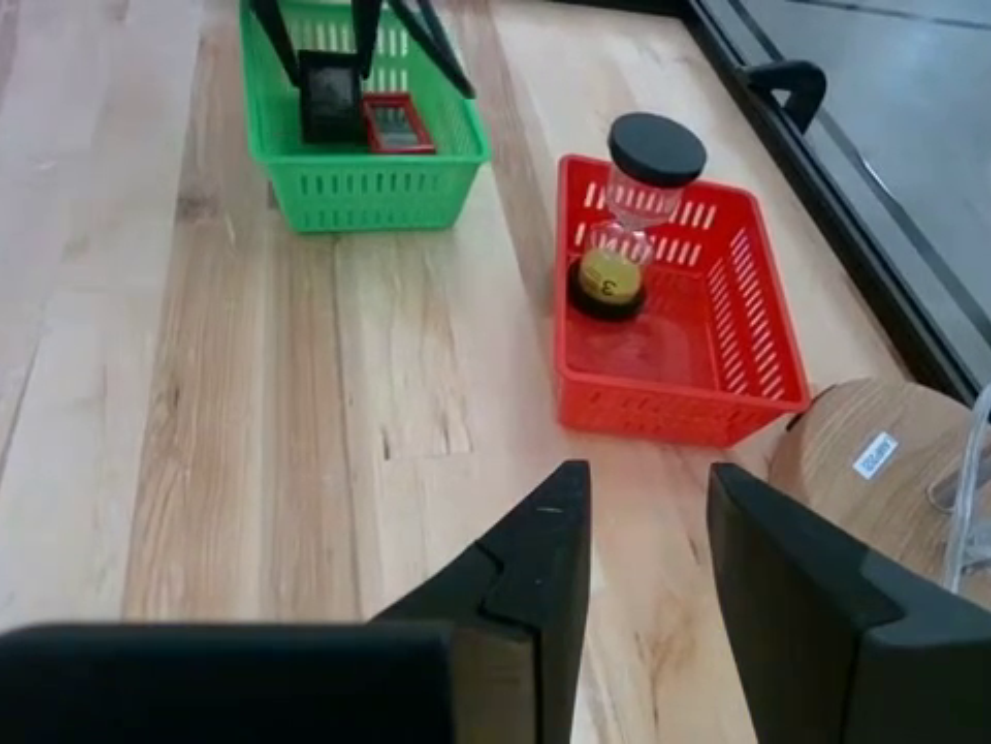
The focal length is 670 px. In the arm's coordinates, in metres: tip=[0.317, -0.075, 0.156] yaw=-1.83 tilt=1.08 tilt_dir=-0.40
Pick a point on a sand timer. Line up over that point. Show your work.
Sand timer: pixel (657, 151)
Going straight down, the gripper lands at: (500, 733)
Error right in the image ≈ 0.037 m
Error up in the image ≈ 0.216 m
Image right, in the arm's axes = (cos(yaw), sin(yaw)) = (cos(-1.83), sin(-1.83)) = (-0.256, -0.967)
Image up, in the arm's axes = (-sin(yaw), cos(yaw)) = (0.967, -0.256)
Move = error right × image right + error up × image up = 0.037 × (-0.256, -0.967) + 0.216 × (0.967, -0.256) = (0.199, -0.091) m
Target = tip + move = (0.317, -0.075) + (0.199, -0.091) = (0.516, -0.166) m
Length of the move = √(0.199² + (-0.091)²) = 0.219 m
Lined up before moving (within 0.02 m)? 0.219 ≥ 0.02, so no
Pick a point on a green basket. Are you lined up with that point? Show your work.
Green basket: pixel (349, 189)
Going straight down, the gripper lands at: (500, 733)
Error right in the image ≈ -0.102 m
Error up in the image ≈ 0.233 m
Image right, in the arm's axes = (cos(yaw), sin(yaw)) = (cos(-1.83), sin(-1.83)) = (-0.256, -0.967)
Image up, in the arm's axes = (-sin(yaw), cos(yaw)) = (0.967, -0.256)
Move = error right × image right + error up × image up = -0.102 × (-0.256, -0.967) + 0.233 × (0.967, -0.256) = (0.251, 0.039) m
Target = tip + move = (0.317, -0.075) + (0.251, 0.039) = (0.568, -0.036) m
Length of the move = √(0.251² + 0.039²) = 0.254 m
Lined up (within 0.02 m)? 0.254 ≥ 0.02, so no
